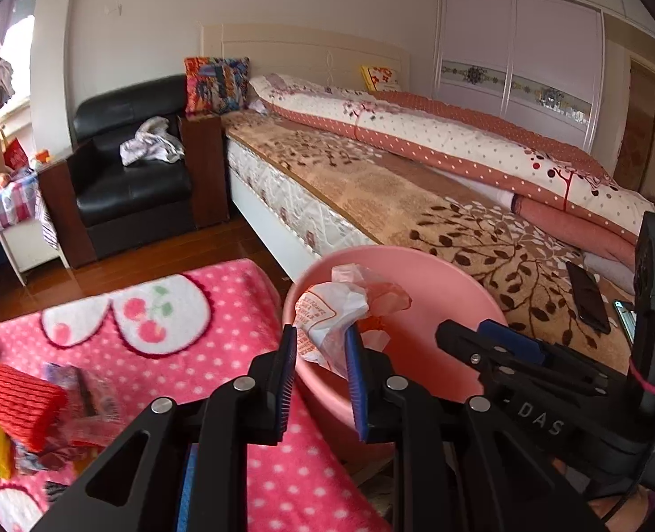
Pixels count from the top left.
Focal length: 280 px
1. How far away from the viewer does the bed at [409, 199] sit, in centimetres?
48 centimetres.
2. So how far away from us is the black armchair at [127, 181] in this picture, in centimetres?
91 centimetres.
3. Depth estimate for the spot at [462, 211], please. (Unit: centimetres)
45 centimetres.
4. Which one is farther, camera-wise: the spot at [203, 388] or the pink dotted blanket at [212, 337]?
The pink dotted blanket at [212, 337].
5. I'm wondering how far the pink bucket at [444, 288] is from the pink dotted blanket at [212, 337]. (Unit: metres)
0.27 metres.
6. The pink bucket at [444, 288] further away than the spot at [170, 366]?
Yes.
